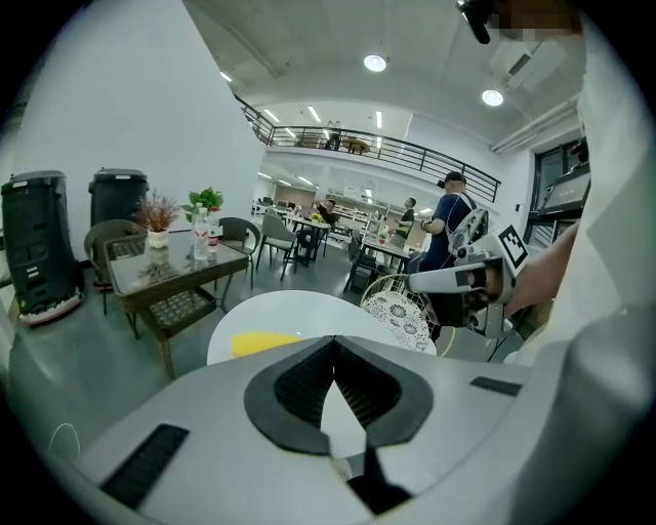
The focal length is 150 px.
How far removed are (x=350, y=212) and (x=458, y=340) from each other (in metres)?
4.119

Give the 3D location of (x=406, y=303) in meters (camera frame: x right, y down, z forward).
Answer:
(0.466, 0.258, 0.871)

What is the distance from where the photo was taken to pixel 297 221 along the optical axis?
2425 millimetres

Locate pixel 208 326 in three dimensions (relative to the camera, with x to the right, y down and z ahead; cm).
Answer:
(-100.1, 54.3, 102.6)

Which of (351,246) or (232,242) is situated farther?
(351,246)

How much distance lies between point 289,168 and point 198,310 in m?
5.359

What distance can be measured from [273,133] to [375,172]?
12.676 feet

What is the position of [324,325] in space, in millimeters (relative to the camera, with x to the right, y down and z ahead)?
(-17, 194, 442)

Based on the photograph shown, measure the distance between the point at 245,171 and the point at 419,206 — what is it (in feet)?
15.458

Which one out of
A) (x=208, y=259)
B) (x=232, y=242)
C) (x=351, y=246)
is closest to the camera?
(x=208, y=259)

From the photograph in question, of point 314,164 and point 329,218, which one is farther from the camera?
point 314,164

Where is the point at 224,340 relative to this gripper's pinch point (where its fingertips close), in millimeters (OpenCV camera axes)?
(-237, 121, 167)

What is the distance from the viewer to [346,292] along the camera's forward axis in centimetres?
221.3

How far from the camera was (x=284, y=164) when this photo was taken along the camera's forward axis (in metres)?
4.661

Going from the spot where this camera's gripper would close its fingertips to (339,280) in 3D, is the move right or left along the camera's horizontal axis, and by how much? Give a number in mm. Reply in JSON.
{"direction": "right", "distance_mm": 152}

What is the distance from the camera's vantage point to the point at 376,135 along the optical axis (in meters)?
3.753

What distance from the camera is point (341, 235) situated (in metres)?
4.530

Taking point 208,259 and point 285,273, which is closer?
point 208,259

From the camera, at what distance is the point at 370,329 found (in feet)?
1.527

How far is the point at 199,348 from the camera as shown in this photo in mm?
835

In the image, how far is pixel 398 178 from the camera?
3.803 meters

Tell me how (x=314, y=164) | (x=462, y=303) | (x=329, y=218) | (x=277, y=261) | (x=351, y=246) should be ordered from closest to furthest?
(x=462, y=303) < (x=351, y=246) < (x=277, y=261) < (x=329, y=218) < (x=314, y=164)

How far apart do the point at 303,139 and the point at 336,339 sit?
19.914ft

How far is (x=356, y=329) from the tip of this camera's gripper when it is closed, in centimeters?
38.6

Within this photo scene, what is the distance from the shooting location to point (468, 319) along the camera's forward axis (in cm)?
17.2

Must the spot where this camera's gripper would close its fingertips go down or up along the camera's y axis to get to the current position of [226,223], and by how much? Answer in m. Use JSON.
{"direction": "up", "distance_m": 0.490}

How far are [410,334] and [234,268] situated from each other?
97.7 cm
